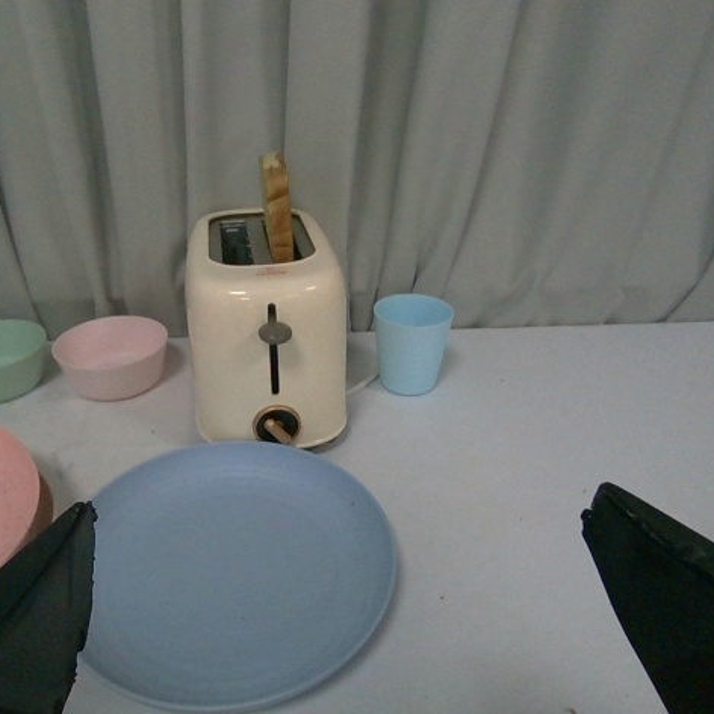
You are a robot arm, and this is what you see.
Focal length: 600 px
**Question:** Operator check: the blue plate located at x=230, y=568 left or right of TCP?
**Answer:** left

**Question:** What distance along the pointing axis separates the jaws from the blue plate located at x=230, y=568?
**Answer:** 218mm

